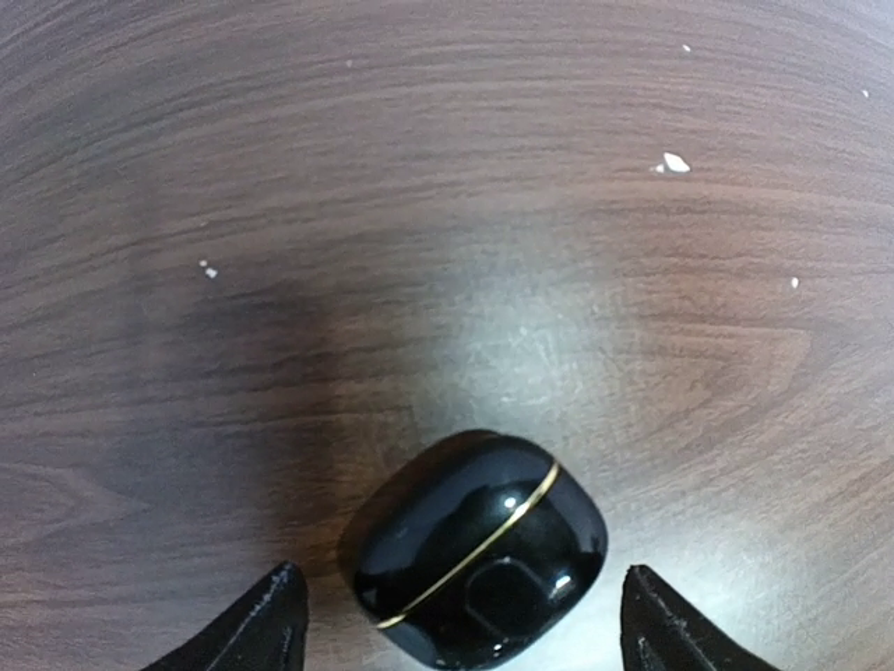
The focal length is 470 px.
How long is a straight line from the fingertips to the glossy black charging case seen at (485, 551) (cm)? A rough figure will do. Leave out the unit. 2
